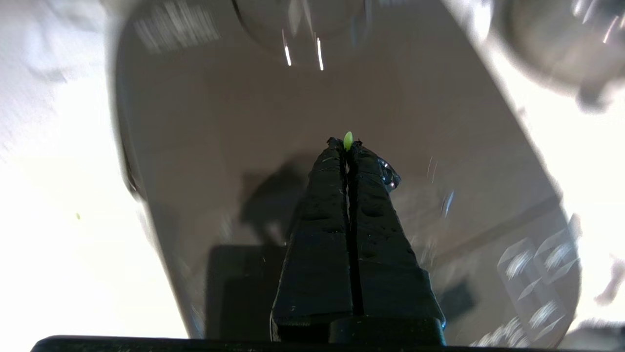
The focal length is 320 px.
Q: The point at <207, 101> — depth?
(A) 240 millimeters
(B) 162 millimeters
A: A
Q: What's the depth of the point at <332, 119> in this frame?
(A) 250 millimeters
(B) 168 millimeters
(C) 371 millimeters
(D) 553 millimeters
A: A
Q: In this picture, how far from the camera is the point at <284, 160>?
(A) 573 millimeters
(B) 364 millimeters
(C) 146 millimeters
(D) 231 millimeters
A: D
Q: What's the z-distance of the point at <303, 87> from the camera?
(A) 255 millimeters
(B) 442 millimeters
(C) 766 millimeters
(D) 1327 millimeters
A: A
Q: So how far away from us is the point at <242, 74> in this picture?
(A) 66 millimeters
(B) 251 millimeters
(C) 161 millimeters
(D) 103 millimeters
A: B
Q: Who is nearer to the camera, the point at <3, 59> or the point at <211, 109>?
(A) the point at <3, 59>
(B) the point at <211, 109>
A: B
Q: Please compute the straight-line distance between the point at <303, 87> and the point at <211, 109>.
(A) 75 millimeters
(B) 45 millimeters
(C) 124 millimeters
(D) 206 millimeters
A: A
Q: Estimate the distance that separates the point at <242, 74> and the point at <207, 101>.
(A) 36 millimeters
(B) 76 millimeters
A: A
